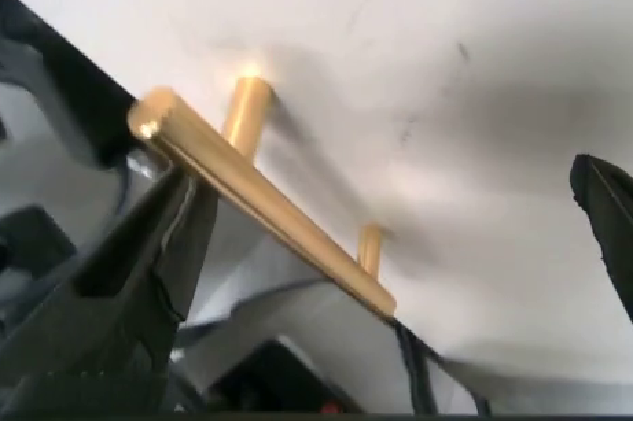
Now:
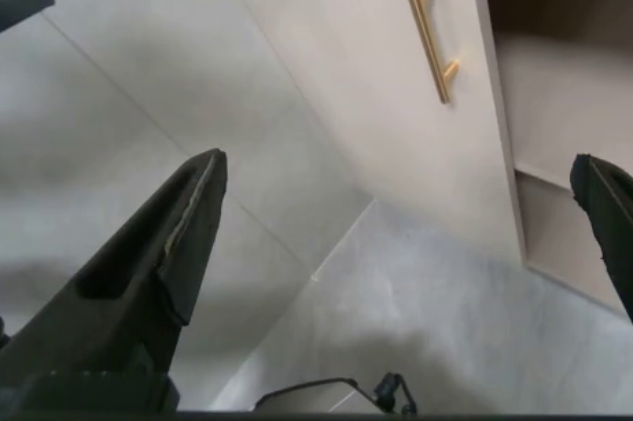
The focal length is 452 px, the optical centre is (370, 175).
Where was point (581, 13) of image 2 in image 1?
out of view
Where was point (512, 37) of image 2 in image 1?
out of view
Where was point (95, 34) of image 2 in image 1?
out of view
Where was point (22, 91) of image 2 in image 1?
out of view
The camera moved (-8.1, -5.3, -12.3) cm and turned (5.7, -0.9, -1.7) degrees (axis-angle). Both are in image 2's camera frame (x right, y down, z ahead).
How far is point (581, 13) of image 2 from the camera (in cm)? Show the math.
In image 1: out of view, so can't triangulate
Estimated depth ≈ 66.6 cm
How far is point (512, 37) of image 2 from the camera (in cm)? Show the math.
In image 1: out of view, so can't triangulate
Estimated depth ≈ 69.3 cm
